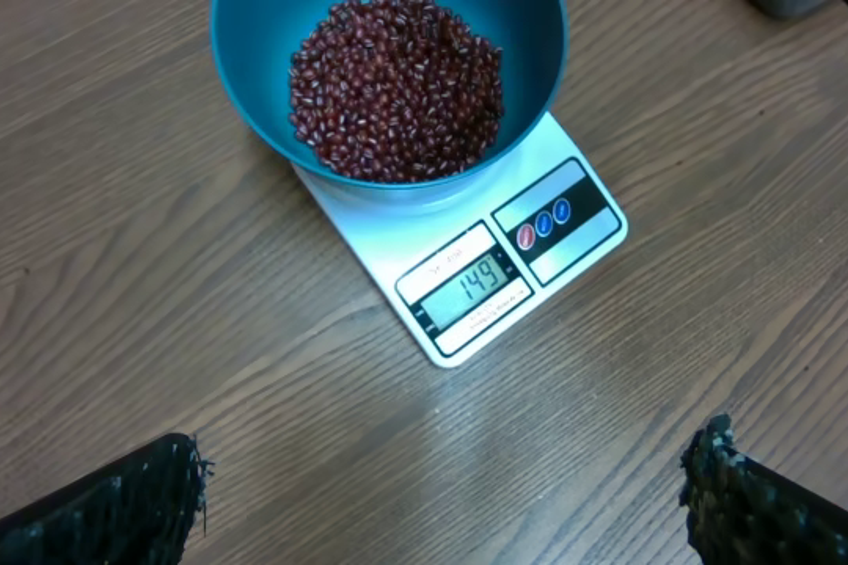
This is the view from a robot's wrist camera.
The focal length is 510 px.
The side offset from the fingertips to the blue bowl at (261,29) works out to 9.7 cm to the left.
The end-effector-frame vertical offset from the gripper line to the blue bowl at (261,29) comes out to 7.6 cm up.
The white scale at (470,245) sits 21.8 cm from the gripper's fingertips.
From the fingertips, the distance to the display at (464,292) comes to 21.0 cm.
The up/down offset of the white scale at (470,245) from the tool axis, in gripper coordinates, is 4.1 cm down.
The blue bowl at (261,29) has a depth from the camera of 26.2 cm.
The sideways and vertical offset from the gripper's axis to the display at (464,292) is 0.9 cm to the right and 6.5 cm down.
